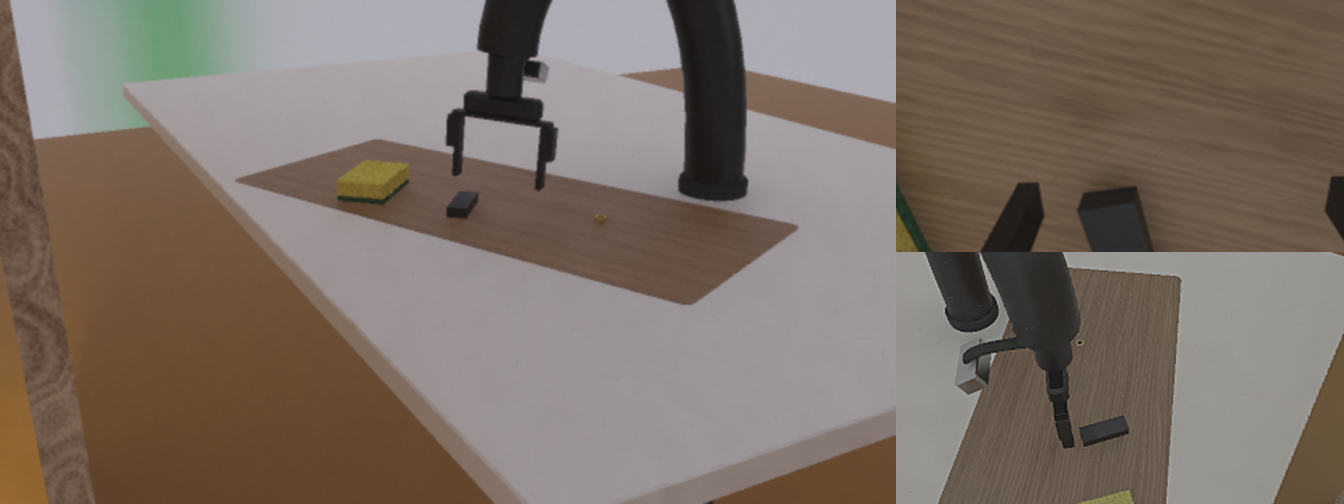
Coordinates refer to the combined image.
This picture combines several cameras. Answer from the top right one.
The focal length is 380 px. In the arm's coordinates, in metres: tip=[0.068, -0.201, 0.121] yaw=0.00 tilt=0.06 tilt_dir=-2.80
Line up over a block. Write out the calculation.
Block: pixel (1122, 249)
Going straight down, the gripper lands at: (1182, 157)
Offset right in the image ≈ -0.027 m
Offset up in the image ≈ -0.041 m
Image right, in the arm's axes = (cos(yaw), sin(yaw)) = (cos(0.00), sin(0.00)) = (1.000, 0.000)
Image up, in the arm's axes = (-sin(yaw), cos(yaw)) = (0.000, 1.000)
Move = offset right · image right + offset up · image up = -0.027 · (1.000, 0.000) + (-0.041) · (0.000, 1.000) = (-0.027, -0.041) m
Goal = tip + move = (0.068, -0.201) + (-0.027, -0.041) = (0.041, -0.242) m
Distance to move = √((-0.027)² + (-0.041)²) = 0.049 m
Lined up before moving (within 0.02 m)? 0.049 ≥ 0.02, so no
